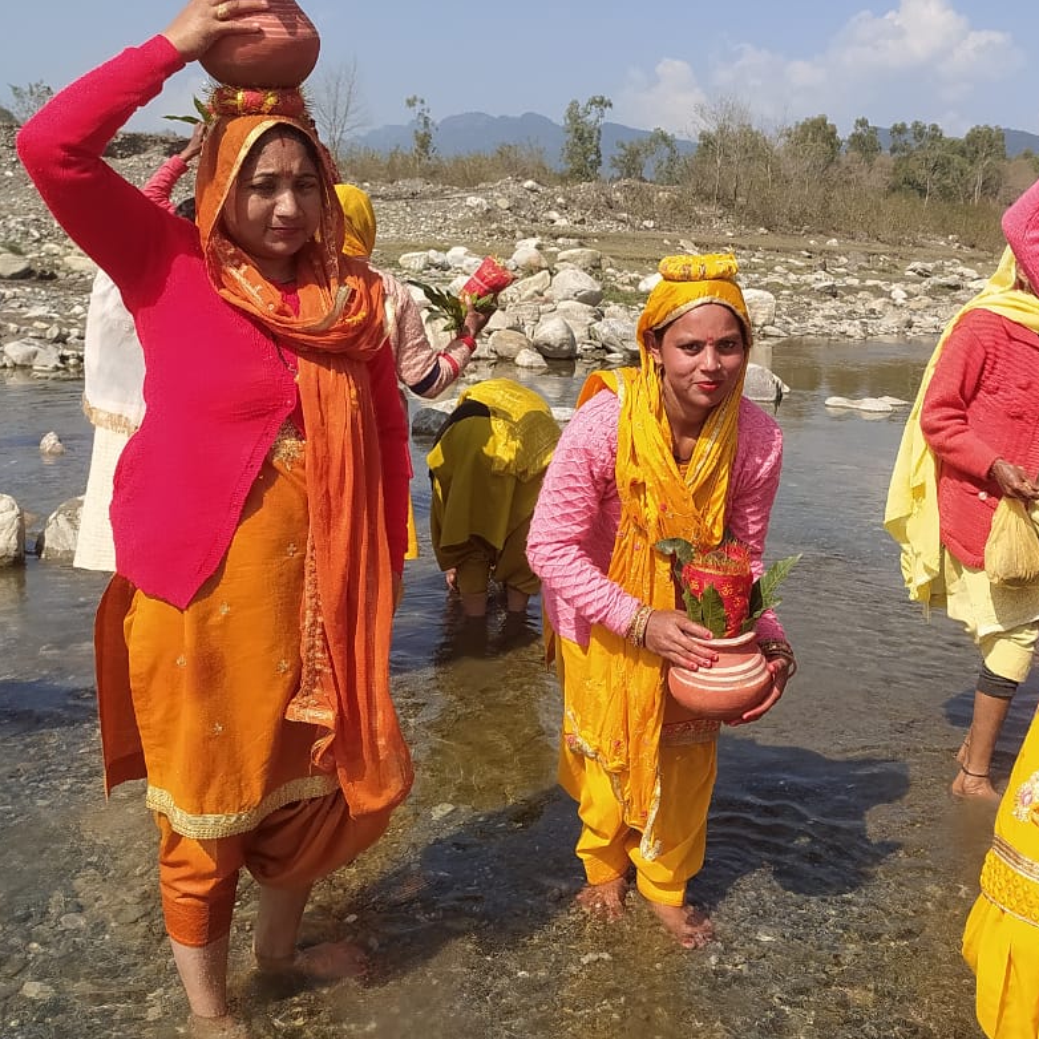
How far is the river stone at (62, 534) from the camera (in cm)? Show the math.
Edge pixels: (74, 497), (63, 564)
Real size ≈ 37.6 cm
Apparent size = √((74 - 63)² + (564 - 497)²) = 68 px
Focal length ≈ 1120 px
Distance from the camera = focal length · real size / apparent size = 1120 · 37.6 / 68 = 619.3 cm
